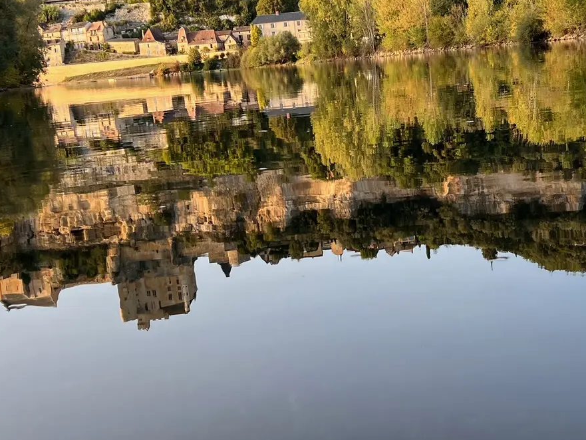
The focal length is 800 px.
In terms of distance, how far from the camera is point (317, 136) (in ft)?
40.2

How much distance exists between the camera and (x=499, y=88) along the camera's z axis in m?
17.5

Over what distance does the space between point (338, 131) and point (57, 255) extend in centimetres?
691

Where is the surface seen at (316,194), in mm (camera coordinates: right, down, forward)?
(229, -245, 7666)

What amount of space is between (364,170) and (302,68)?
43925mm

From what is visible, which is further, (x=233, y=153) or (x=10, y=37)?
(x=10, y=37)

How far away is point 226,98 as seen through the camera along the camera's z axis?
27.3m

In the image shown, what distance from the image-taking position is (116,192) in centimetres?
896

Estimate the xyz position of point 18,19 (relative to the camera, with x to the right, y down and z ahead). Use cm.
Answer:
(-1556, -1143, 4652)

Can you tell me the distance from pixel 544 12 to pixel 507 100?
33.7 m

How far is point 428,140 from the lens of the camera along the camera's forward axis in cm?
1035

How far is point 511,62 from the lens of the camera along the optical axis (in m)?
28.7

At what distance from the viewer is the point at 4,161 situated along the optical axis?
12897mm

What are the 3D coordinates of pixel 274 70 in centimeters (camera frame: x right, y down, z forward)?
(-129, -1074, 5739)

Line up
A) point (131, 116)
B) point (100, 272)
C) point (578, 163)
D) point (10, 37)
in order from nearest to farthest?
point (100, 272), point (578, 163), point (131, 116), point (10, 37)

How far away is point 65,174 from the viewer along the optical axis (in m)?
10.8

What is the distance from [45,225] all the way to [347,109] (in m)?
9.63

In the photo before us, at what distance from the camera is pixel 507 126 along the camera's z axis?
427 inches

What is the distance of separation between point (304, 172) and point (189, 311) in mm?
4336

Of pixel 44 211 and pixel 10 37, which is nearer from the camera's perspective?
pixel 44 211

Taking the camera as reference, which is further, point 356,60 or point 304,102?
point 356,60

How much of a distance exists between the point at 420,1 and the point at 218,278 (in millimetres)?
53264

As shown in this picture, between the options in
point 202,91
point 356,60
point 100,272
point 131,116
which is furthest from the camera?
point 356,60
